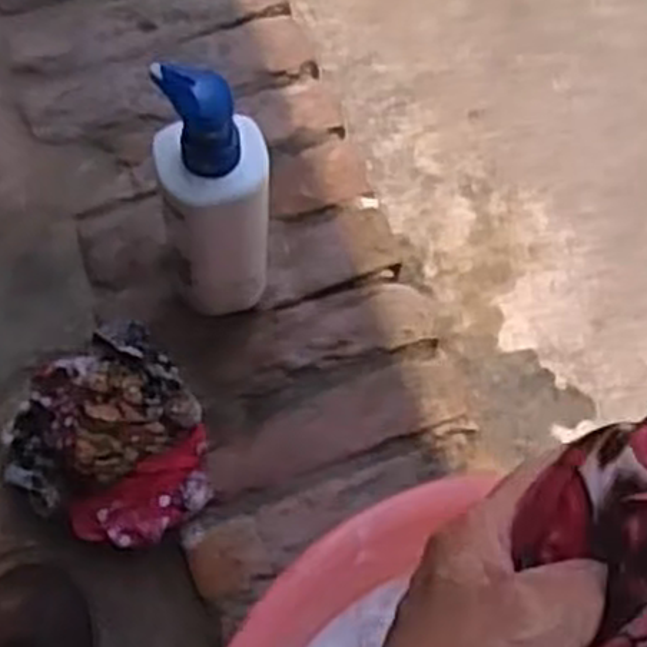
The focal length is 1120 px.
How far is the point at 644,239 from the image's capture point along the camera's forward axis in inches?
37.63

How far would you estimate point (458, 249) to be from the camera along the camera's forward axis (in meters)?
0.934

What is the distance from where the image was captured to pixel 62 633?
0.687 meters

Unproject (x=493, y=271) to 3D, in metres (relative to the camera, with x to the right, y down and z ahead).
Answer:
(0.139, -0.042, 0.931)

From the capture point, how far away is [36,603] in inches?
26.79

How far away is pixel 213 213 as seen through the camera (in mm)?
682

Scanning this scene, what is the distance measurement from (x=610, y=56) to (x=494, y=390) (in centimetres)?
33.1

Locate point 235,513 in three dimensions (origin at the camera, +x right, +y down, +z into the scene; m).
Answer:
(-0.062, 0.132, 0.770)

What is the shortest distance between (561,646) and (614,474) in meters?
0.055

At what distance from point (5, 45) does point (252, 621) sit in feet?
1.694

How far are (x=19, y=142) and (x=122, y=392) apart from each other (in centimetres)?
25.6

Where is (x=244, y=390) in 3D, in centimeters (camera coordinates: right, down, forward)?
(-5.8, 4.9, 81.0)

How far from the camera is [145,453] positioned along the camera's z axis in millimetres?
716

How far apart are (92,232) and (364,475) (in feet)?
0.899

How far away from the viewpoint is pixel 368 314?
32.41 inches

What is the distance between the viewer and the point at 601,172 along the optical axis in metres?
0.977

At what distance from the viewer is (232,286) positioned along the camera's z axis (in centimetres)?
79.1
